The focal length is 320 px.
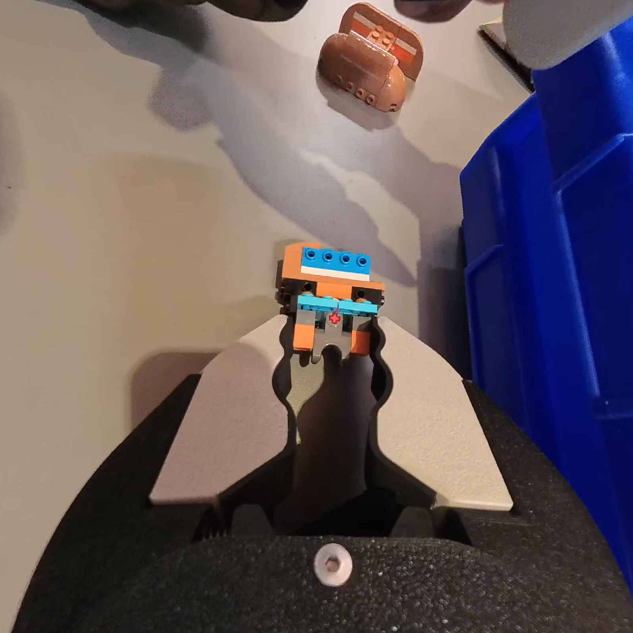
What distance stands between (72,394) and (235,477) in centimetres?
10.0

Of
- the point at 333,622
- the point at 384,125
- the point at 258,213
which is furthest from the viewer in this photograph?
the point at 384,125

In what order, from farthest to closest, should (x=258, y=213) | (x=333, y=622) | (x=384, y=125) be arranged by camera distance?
(x=384, y=125), (x=258, y=213), (x=333, y=622)

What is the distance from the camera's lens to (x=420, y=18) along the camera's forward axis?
0.127 metres

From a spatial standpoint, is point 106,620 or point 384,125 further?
point 384,125

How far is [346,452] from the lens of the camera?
0.140 m

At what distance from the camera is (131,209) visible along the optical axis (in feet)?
0.530

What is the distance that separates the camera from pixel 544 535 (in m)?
0.053

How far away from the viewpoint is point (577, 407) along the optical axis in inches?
3.50

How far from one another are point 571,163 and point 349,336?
9.6 cm

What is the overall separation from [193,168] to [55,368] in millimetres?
114

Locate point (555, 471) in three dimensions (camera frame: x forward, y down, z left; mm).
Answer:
(64, 34, -52)

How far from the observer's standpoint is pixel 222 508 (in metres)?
0.061

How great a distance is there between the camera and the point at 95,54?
0.190 meters

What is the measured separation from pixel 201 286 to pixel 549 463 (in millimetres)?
145

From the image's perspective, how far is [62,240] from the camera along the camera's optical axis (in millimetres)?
149

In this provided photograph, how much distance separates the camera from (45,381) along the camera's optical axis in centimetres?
12.7

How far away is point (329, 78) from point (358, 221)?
10.9cm

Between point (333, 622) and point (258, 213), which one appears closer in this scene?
point (333, 622)

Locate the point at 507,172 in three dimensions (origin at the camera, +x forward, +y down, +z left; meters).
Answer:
(0.148, -0.065, -0.088)

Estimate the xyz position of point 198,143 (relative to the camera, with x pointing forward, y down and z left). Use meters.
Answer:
(0.184, -0.091, 0.062)
